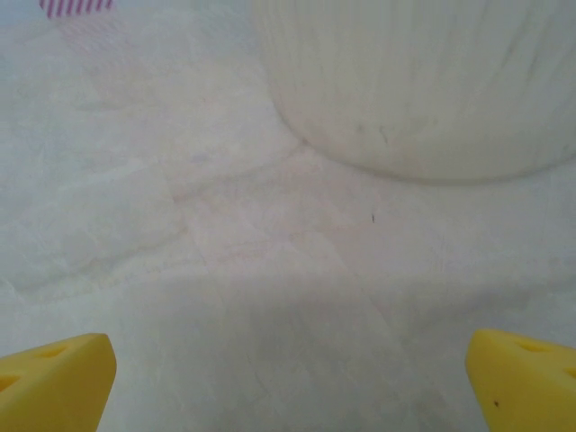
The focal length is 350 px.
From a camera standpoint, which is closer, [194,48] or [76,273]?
[76,273]

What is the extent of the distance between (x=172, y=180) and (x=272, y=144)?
64mm

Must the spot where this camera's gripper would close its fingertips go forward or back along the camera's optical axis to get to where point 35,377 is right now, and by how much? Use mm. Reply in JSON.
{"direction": "back", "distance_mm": 25}

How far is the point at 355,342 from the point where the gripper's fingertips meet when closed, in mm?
58

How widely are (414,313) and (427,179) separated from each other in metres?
0.07

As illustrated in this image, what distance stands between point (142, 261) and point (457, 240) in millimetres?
153

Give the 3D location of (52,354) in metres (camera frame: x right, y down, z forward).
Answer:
(-0.052, 0.031, 0.079)

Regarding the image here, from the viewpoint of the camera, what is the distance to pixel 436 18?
11.6cm

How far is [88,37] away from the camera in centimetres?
35.2

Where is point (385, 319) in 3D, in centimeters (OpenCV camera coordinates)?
(4.2, 4.2, 14.5)

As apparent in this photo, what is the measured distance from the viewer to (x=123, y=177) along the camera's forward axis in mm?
219

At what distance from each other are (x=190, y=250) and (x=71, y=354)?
0.339 feet

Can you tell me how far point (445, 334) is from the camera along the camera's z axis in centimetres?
13.8

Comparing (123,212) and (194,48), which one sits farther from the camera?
(194,48)

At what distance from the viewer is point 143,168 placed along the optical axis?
222mm

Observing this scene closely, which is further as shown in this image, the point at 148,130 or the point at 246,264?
the point at 148,130

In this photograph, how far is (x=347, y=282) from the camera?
0.516ft

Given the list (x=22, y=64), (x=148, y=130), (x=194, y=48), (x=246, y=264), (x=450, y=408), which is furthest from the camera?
(x=22, y=64)

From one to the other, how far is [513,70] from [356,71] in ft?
0.18

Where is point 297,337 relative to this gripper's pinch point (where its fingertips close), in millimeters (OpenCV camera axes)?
(4, 15, 53)

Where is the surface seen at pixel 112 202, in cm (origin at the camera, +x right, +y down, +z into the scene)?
(-10.1, -0.8, 20.8)

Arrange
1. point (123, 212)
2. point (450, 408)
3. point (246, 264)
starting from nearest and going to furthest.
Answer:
point (450, 408) < point (246, 264) < point (123, 212)

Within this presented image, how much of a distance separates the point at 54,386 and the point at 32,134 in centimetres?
25.7

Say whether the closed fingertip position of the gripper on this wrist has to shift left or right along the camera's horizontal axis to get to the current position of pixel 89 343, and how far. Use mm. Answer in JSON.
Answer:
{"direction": "left", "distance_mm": 48}

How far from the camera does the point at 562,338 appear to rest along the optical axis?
0.13 metres

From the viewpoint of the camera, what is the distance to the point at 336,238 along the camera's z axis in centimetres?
17.2

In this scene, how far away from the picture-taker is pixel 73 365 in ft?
0.25
